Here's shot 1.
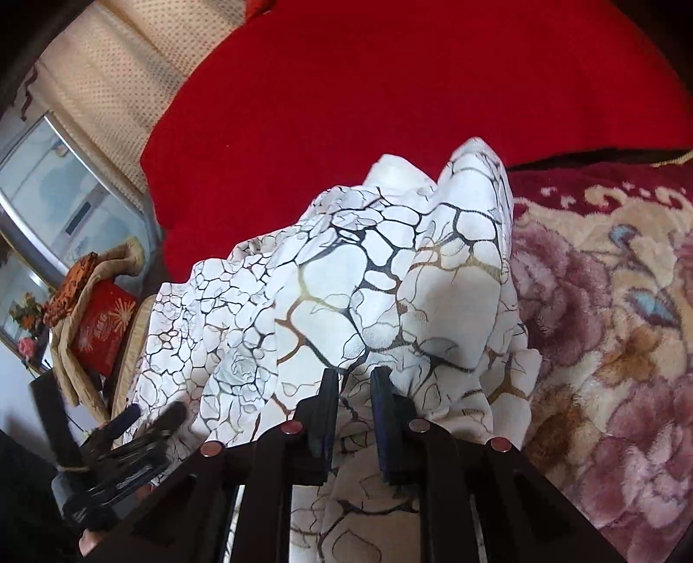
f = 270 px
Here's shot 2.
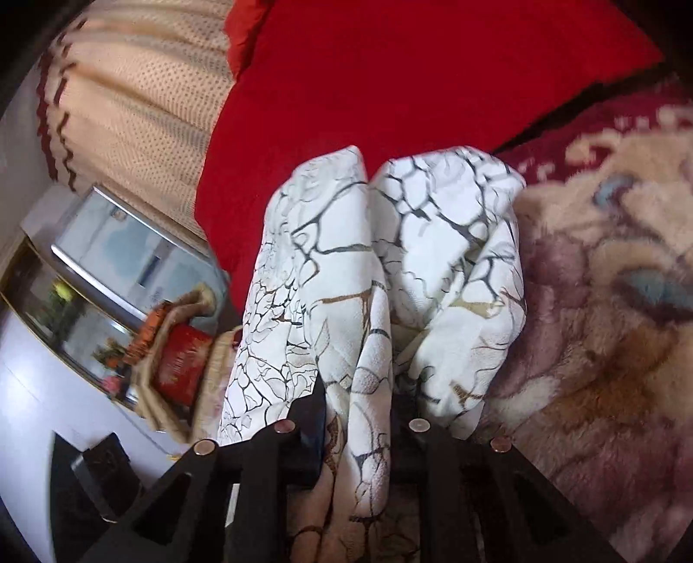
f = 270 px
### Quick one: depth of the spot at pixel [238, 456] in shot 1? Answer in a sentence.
From the lens, the spot at pixel [238, 456] in shot 1 is about 0.067 m away.

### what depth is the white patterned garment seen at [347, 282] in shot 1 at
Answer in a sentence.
The white patterned garment seen at [347, 282] in shot 1 lies at roughly 0.143 m from the camera.

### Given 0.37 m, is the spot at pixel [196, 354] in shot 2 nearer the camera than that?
no

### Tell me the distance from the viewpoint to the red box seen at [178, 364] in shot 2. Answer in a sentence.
From where the picture was taken, the red box seen at [178, 364] in shot 2 is about 0.845 m away.

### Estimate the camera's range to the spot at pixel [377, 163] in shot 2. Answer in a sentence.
The z-distance from the camera to the spot at pixel [377, 163] in shot 2 is 0.324 m.

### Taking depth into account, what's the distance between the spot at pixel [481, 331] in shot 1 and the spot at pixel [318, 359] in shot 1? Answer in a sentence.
Between the spot at pixel [481, 331] in shot 1 and the spot at pixel [318, 359] in shot 1, the distance is 0.085 m.

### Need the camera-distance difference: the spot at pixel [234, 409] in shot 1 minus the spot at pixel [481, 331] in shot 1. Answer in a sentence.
Measured from the camera, the spot at pixel [234, 409] in shot 1 sits behind the spot at pixel [481, 331] in shot 1 by 0.073 m.

